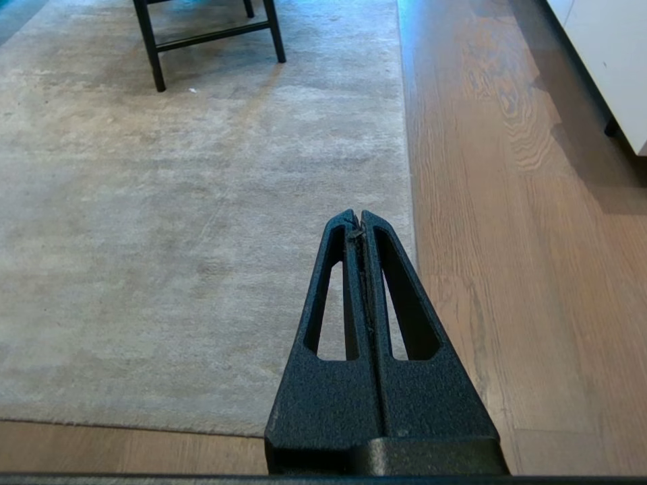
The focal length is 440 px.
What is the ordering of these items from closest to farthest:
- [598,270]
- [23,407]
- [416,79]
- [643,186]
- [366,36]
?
[23,407] → [598,270] → [643,186] → [416,79] → [366,36]

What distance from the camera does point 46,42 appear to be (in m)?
1.604

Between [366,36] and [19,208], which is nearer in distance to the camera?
[19,208]

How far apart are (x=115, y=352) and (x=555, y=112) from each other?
127.8cm

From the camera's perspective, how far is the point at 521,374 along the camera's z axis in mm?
769

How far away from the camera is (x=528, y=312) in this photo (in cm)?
84.6

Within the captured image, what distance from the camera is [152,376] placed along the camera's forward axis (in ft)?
2.592

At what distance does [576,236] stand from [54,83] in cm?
160.2

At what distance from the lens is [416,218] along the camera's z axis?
39.71 inches

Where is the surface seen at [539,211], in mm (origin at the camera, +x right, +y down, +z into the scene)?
(498, -70, 1008)

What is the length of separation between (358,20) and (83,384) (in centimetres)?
149.1

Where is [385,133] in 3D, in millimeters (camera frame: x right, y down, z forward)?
(170, -300, 1204)

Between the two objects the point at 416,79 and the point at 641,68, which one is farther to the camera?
the point at 416,79

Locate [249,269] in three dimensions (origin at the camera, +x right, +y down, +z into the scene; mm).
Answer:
(-159, 59, 931)

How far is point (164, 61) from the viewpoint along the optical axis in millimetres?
1483

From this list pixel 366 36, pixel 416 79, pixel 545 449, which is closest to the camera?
pixel 545 449

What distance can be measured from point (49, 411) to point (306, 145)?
0.831 m

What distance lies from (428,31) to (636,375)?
1.286 metres

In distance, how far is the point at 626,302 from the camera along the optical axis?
0.850m

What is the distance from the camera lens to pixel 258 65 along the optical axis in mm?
1447

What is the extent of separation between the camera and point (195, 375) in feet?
2.577

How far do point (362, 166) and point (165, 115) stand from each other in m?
0.619

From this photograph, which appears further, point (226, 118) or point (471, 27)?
point (471, 27)
